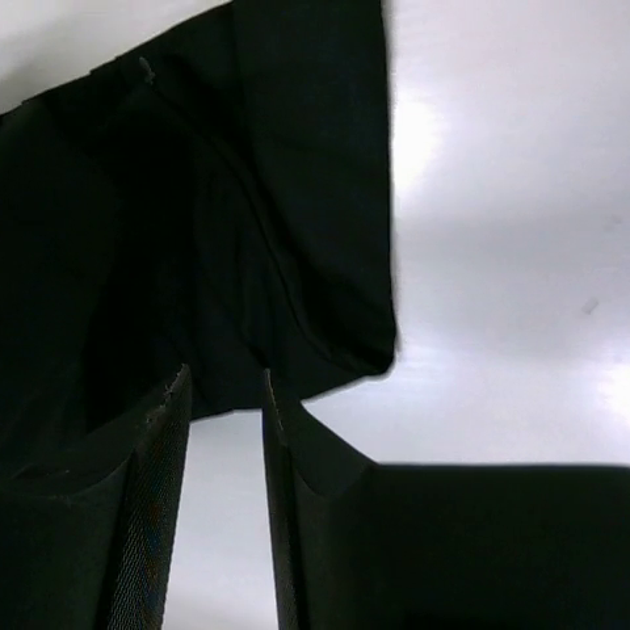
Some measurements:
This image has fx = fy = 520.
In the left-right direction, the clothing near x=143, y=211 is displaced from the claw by 0.05 m to the left.
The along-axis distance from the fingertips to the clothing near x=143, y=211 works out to 0.14 m.
